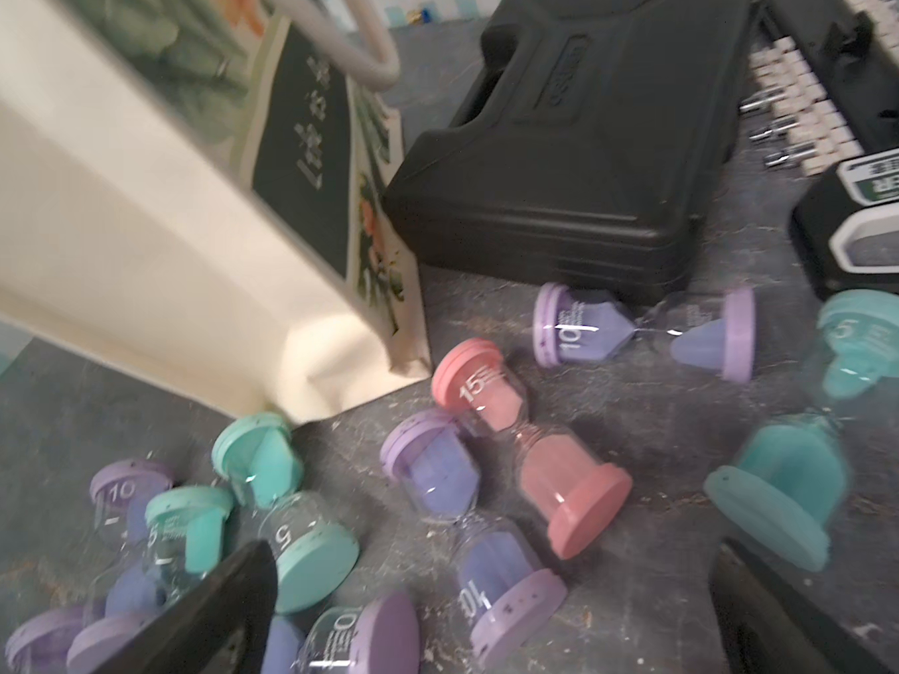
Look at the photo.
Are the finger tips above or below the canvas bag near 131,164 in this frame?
below
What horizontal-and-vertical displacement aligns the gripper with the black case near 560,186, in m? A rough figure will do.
0.03 meters right; 0.04 meters up
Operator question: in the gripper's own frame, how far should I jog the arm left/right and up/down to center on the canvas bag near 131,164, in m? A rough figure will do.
0.14 meters left; 0.06 meters up
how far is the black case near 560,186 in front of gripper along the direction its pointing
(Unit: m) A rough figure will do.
0.18 meters
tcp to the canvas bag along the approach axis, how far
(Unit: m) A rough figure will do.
0.12 meters
